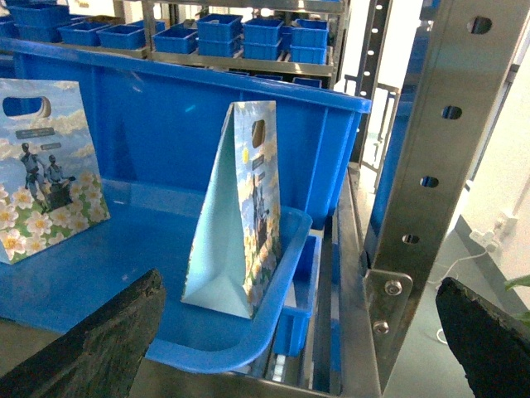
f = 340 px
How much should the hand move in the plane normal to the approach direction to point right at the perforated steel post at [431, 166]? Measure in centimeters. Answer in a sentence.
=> The in-plane displacement from the gripper axis to the perforated steel post at [431, 166] amounts to 9.9 centimeters right and 2.1 centimeters down.
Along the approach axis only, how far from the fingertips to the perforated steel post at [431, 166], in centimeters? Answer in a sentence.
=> The along-axis distance from the fingertips to the perforated steel post at [431, 166] works out to 14.1 centimeters.
